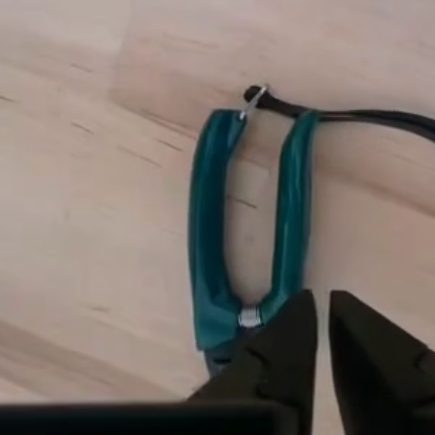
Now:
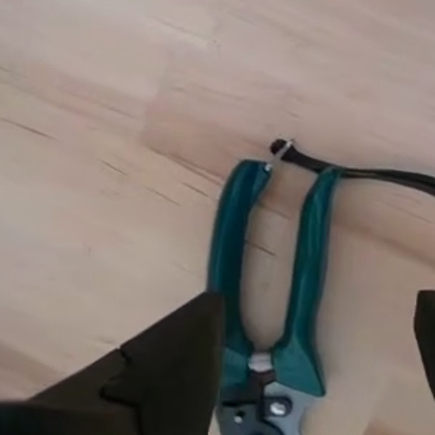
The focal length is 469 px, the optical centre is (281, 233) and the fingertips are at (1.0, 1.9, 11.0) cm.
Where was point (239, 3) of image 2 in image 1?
out of view
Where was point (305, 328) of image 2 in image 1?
[292, 281]
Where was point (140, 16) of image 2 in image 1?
out of view
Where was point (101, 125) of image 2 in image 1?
[68, 84]
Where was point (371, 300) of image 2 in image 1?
[359, 248]
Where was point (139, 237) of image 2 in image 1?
[117, 200]
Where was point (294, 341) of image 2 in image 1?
[282, 296]
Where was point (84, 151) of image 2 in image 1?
[52, 113]
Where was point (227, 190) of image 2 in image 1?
[201, 143]
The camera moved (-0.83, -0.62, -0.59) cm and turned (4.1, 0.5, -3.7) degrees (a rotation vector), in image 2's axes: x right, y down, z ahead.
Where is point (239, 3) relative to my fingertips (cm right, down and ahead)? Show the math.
Same point in image 1: out of view, so can't triangulate
Depth ≈ 19.0 cm
Right of the camera = (x − centre x) × depth / focal length = (239 − 281) × 19.0 / 469 = -1.7 cm
Down from the camera = (y − centre y) × depth / focal length = (3 − 233) × 19.0 / 469 = -9.3 cm
From the fingertips = (right, down, depth) − fingertips = (-1.7, -9.3, 19.0) − (1.0, 1.9, 11.0) = (-2.7, -11.2, 8.0) cm
Between the fingers? no
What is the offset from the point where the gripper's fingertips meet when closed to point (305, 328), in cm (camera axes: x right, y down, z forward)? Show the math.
Same point in image 1: (292, 281)
Lens distortion: small
With the camera's turn undone = (292, 281) rotated by (-4.1, -0.5, 3.7) degrees = (284, 316)
Shift in x = 284 − 305 = -21 px
Pixels from centre = 284 − 281 = 3 px
Depth = (focal length × move right − pixels from centre × move ahead) / shift = (469 × (-0.83) − 3 × (-0.59)) / (-21) = (-389.27 − (-1.77)) / (-21) = -387.5 / (-21) = 18.5 cm
Right of the camera = (x − centre x) × depth / focal length = (305 − 281) × 18.5 / 469 = 0.9 cm
Down from the camera = (y − centre y) × depth / focal length = (328 − 233) × 18.5 / 469 = 3.7 cm
From the fingertips = (right, down, depth) − fingertips = (0.9, 3.7, 18.5) − (1.0, 1.9, 11.0) = (-0.1, 1.8, 7.5) cm
Between the fingers? no
